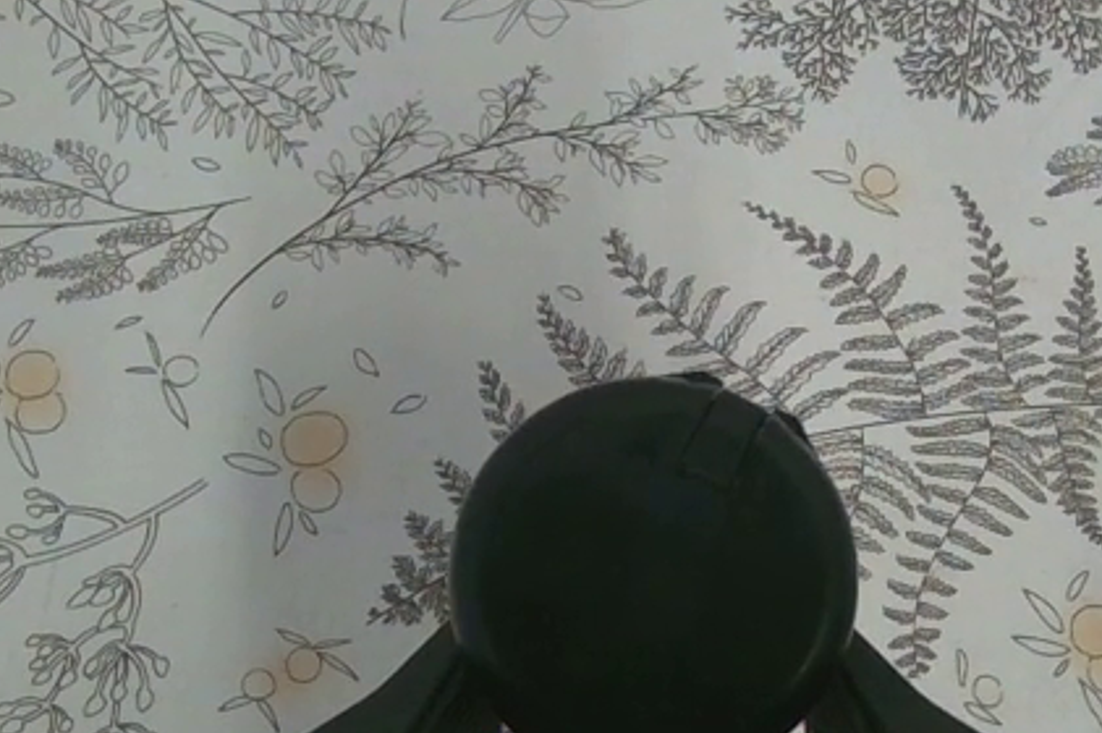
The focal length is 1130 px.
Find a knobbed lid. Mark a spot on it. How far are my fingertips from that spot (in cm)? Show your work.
Where the fingertips would meet: at (659, 628), depth ≈ 14.9 cm
Knobbed lid: at (650, 585), depth ≈ 10.8 cm
Forward = object depth - fingertip depth = 10.8 - 14.9 = -4.1 cm
Right of the fingertips ≈ 0.0 cm
Down from the fingertips ≈ -0.9 cm
Total distance = sqrt(forward^2 + right^2 + down^2) = sqrt((-4.1)^2 + 0.0^2 + (-0.9)^2) = 4.2 cm
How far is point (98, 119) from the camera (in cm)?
23.1
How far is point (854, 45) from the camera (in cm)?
23.8
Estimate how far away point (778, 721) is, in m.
0.11
